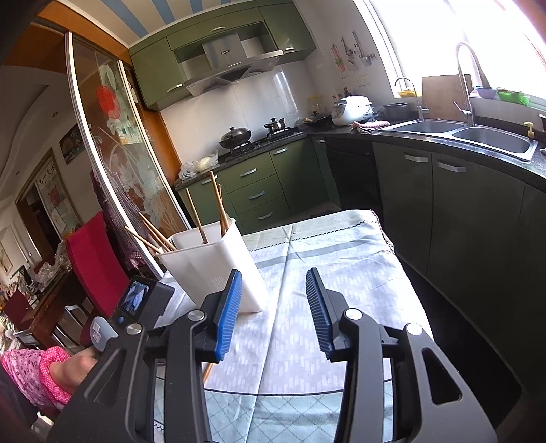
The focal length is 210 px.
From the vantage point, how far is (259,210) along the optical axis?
1.946 m

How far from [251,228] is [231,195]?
1.242 ft

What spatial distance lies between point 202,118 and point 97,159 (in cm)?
151.4

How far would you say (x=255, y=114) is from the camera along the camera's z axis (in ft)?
6.739

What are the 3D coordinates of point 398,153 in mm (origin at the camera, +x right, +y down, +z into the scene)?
(560, -317, 766)

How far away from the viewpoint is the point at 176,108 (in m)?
1.863

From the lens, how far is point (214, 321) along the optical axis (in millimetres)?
78

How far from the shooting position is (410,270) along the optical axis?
0.988m

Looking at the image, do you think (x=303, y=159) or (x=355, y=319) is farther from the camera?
(x=303, y=159)

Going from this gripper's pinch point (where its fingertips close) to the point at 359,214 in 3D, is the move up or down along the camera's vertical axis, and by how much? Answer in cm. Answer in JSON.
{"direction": "up", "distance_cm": 6.2}

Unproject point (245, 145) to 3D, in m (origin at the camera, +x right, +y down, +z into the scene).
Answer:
(-0.250, -0.764, 1.909)

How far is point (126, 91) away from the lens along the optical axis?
1147 millimetres

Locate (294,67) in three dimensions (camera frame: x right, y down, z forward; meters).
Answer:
(0.263, -1.801, 1.896)

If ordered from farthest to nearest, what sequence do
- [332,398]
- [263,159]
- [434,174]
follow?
[263,159] → [434,174] → [332,398]

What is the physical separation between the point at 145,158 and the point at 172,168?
0.539m

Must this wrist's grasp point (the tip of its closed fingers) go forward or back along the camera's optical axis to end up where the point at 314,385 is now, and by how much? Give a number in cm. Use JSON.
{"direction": "forward", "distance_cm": 7.0}

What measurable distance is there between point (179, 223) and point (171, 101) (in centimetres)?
129.5

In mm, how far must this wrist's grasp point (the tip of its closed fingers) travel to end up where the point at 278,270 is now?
300

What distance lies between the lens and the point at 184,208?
1.804 m

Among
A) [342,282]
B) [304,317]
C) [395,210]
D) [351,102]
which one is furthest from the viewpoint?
[351,102]

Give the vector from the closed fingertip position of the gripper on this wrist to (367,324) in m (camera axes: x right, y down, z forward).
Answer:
(0.036, 0.002, -0.060)

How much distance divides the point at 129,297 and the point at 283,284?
266 mm

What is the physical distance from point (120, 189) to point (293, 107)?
76.65 inches

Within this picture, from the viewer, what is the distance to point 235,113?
6.607 ft

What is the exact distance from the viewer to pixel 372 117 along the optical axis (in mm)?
1246

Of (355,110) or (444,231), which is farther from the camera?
(355,110)

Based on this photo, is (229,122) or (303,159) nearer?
(303,159)
